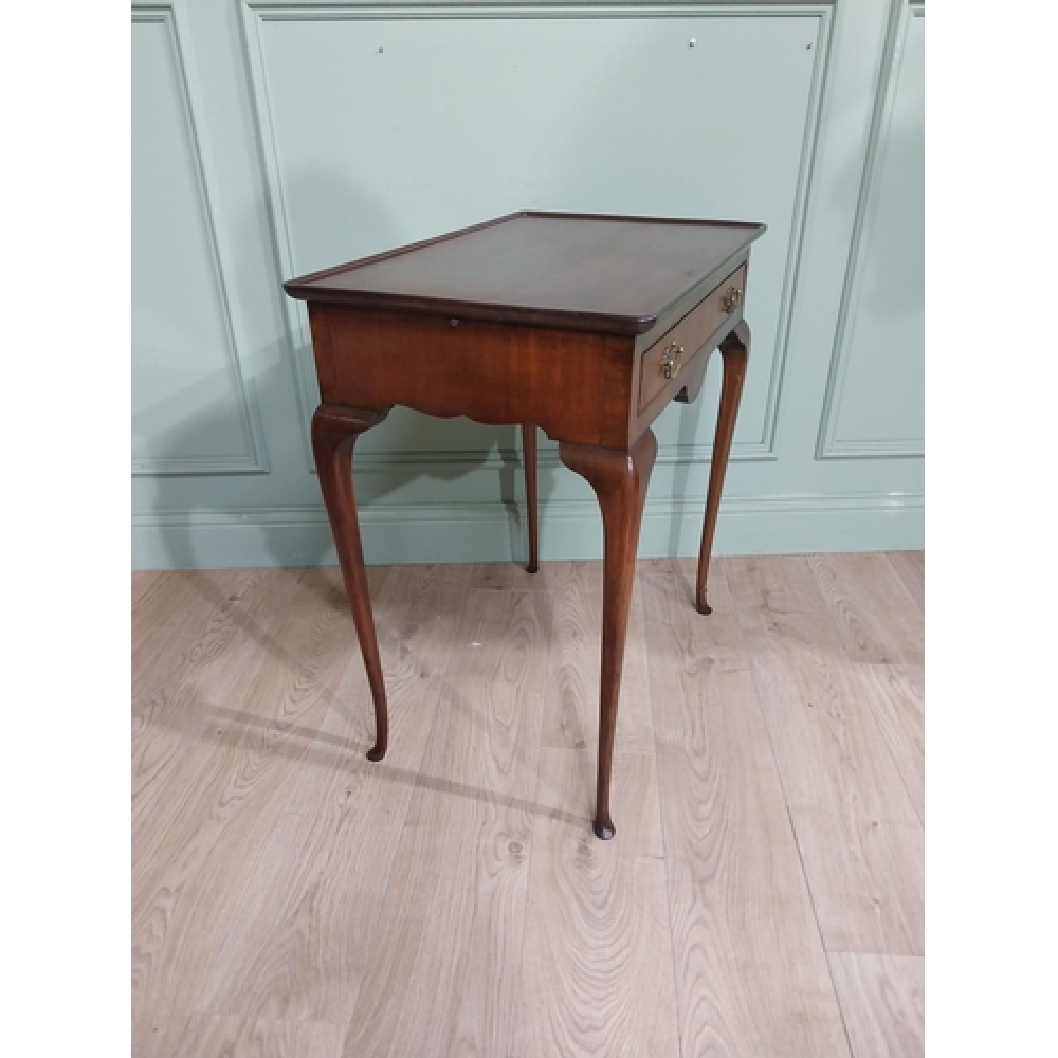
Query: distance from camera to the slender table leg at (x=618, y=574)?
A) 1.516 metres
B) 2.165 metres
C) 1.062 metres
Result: A
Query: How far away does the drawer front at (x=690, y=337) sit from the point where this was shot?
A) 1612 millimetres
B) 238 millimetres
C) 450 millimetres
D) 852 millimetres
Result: A
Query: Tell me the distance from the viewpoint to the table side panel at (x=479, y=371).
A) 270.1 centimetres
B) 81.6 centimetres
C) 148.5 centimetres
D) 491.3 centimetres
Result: C
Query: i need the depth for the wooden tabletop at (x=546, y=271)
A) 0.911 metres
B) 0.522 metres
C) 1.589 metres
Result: C
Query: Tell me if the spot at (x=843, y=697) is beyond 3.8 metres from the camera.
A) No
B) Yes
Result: A
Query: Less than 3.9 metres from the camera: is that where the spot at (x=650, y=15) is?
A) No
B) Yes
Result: B
